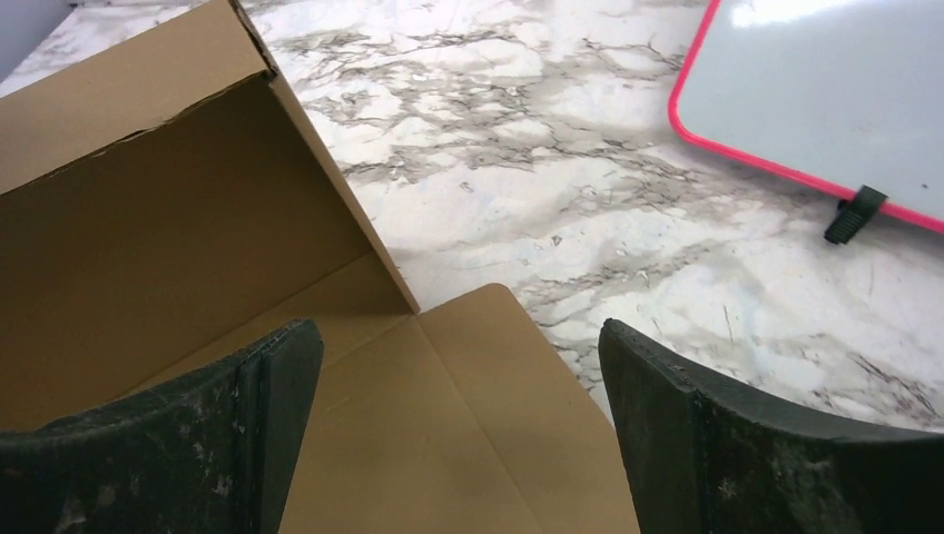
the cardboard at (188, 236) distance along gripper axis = 3.0 inches
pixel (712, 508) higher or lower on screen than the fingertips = lower
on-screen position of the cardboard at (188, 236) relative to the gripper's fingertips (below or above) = above
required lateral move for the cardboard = left
